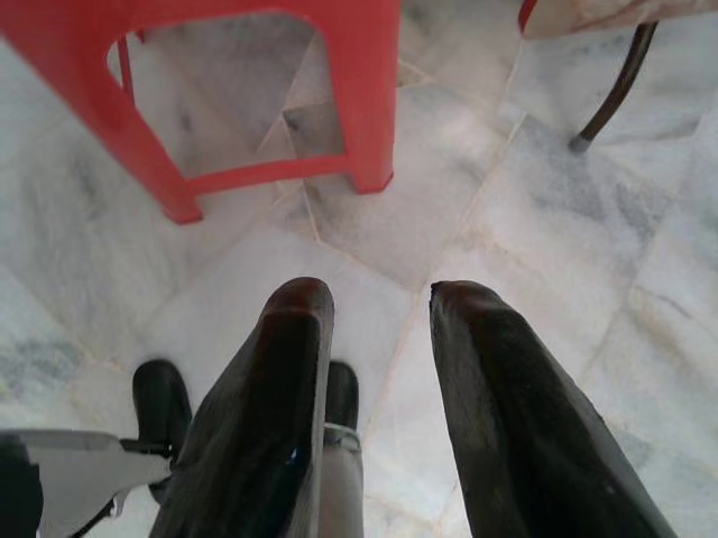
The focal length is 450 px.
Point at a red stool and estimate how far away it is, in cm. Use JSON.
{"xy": [65, 38], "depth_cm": 29.4}
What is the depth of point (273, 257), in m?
0.676
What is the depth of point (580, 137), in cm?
71.3
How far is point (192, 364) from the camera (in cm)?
66.0
